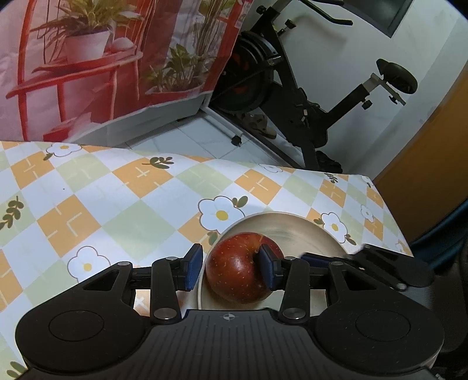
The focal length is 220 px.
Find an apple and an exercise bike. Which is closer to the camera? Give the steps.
Apple: pixel (233, 272), depth ≈ 15.0 cm
Exercise bike: pixel (246, 86), depth ≈ 105.5 cm
Comparison: 15.0 < 105.5
Answer: apple
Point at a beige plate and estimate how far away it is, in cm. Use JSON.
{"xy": [296, 235], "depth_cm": 25.0}
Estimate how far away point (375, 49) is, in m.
0.768
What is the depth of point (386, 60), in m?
0.766
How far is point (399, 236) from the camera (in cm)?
37.0
